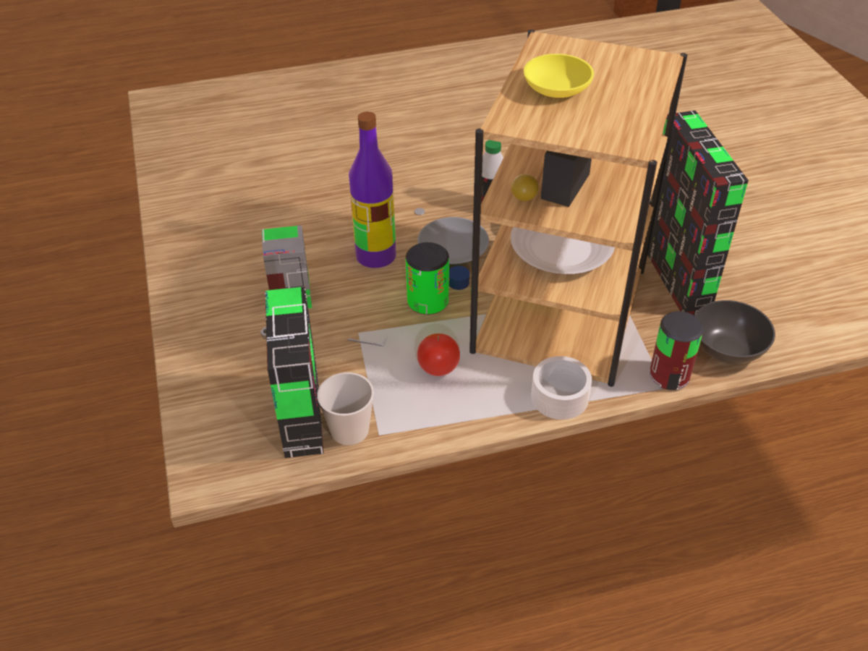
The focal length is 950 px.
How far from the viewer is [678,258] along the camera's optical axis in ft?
5.395

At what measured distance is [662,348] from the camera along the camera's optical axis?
1493 mm

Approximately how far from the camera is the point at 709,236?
1.535 meters

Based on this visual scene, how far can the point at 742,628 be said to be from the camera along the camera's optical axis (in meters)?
2.248

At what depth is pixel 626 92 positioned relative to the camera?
4.464ft

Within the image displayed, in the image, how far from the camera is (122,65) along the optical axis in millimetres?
4061

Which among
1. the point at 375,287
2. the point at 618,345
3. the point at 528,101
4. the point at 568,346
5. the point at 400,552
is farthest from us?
the point at 400,552

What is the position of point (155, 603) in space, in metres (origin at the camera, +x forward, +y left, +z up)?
(2.305, 0.671, -0.671)

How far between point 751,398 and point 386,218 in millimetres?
1503

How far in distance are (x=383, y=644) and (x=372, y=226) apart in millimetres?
1065

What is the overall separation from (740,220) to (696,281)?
1.036 feet

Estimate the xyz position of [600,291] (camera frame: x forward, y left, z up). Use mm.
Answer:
(1487, -260, 53)

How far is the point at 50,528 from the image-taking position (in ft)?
8.058

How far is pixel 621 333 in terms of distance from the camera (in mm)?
1462

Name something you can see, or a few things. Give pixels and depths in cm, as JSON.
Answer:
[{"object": "bowl", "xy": [735, 331], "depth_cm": 162.8}, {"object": "cup", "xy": [346, 401], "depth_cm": 149.2}]

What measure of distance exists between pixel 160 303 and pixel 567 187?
767 millimetres

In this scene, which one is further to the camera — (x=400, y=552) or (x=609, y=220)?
(x=400, y=552)

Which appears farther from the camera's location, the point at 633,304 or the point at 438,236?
the point at 438,236
